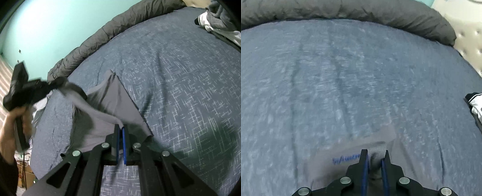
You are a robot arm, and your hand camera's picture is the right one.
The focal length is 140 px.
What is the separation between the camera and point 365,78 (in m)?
0.359

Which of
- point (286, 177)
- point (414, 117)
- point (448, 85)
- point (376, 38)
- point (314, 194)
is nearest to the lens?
point (314, 194)

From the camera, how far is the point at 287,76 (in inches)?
11.74

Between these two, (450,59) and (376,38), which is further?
(450,59)

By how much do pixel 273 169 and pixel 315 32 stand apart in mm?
468

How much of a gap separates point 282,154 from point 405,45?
0.610 metres

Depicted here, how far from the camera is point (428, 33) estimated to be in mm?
668

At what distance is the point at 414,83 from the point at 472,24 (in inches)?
28.42

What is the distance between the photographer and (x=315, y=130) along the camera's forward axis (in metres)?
0.233

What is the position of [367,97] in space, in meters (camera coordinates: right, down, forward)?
(0.015, -0.001, 0.316)

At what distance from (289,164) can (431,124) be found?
0.332m

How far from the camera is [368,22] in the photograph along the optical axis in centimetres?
60.2

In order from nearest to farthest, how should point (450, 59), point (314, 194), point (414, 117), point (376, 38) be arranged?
point (314, 194) < point (414, 117) < point (376, 38) < point (450, 59)

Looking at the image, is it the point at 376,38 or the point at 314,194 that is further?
the point at 376,38

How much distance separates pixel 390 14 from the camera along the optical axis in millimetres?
577

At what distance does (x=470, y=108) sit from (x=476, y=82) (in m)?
0.272

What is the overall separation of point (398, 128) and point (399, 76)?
188 millimetres

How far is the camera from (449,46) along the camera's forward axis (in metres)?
0.736

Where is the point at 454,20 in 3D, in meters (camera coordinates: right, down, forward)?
(0.643, -0.589, 0.692)

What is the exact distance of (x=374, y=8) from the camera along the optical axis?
54.8cm

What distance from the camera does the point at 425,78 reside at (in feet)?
1.457

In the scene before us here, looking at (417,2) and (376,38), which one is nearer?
(376,38)

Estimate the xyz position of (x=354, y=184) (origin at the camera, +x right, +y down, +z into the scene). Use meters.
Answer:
(-0.005, 0.052, 0.070)
